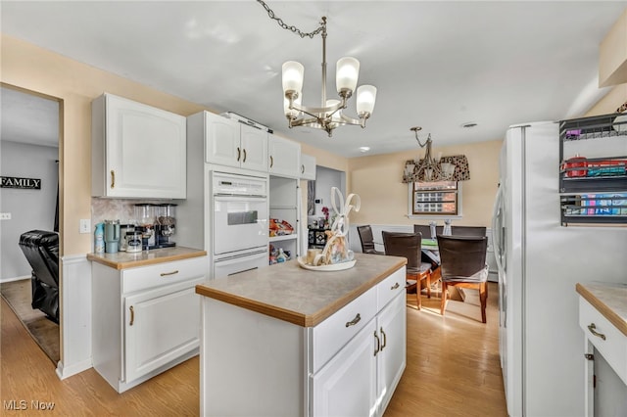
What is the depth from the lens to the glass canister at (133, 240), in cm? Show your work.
Edge pixels: (134, 231), (134, 253)
True size parallel to the image plane ≈ 17.6 cm
Size in the image = 253 - 231 = 22 px
Focal length ≈ 280 px
Depth = focal length · true size / size in the image = 280 · 17.6 / 22 = 224.0 cm
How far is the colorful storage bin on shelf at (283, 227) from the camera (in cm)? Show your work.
Edge pixels: (268, 227), (294, 227)
True size parallel to the image plane ≈ 31.9 cm
Size in the image = 294 - 268 = 26 px
Depth = focal length · true size / size in the image = 280 · 31.9 / 26 = 343.5 cm
